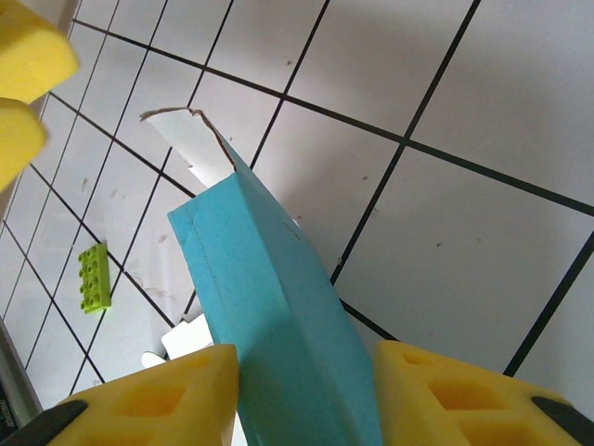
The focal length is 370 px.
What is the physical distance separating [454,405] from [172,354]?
26.9 centimetres

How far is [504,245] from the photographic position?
0.17 metres

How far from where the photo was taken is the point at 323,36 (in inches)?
9.80

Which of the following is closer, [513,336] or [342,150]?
[513,336]

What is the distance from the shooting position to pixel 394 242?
0.670 ft

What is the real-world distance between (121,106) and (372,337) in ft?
1.15

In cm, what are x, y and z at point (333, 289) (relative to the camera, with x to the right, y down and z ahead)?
(2.1, 3.6, 21.3)

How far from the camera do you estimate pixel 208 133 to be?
4.88 inches

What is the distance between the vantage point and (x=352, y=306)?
21.4cm

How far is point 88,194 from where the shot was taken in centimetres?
40.2

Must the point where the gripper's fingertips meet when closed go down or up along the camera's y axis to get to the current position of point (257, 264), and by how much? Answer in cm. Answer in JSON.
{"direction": "up", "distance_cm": 2.5}

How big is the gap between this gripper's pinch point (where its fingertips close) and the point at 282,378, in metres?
0.008

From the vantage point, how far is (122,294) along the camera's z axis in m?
0.34

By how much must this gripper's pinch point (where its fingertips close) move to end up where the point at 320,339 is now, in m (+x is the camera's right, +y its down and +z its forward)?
(0.005, -0.003, 0.009)

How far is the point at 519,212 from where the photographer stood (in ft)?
0.56

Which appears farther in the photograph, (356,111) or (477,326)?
(356,111)

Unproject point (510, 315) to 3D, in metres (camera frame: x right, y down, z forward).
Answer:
(0.100, 0.041, 0.169)

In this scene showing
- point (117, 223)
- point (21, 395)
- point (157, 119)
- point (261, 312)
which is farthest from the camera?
point (21, 395)

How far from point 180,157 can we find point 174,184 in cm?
2.4

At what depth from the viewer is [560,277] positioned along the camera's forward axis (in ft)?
0.53

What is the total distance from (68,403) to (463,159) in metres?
0.19

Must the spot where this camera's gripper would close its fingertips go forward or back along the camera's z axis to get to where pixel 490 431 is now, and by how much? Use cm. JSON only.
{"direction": "back", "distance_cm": 3.6}

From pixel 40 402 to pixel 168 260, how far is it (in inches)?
10.32

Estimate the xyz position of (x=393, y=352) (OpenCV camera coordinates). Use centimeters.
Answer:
(2.1, 2.8, 8.1)

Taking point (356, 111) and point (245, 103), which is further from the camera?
point (245, 103)

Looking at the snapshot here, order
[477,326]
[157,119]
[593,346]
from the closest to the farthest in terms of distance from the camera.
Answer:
[157,119] → [593,346] → [477,326]

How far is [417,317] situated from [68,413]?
0.17 m
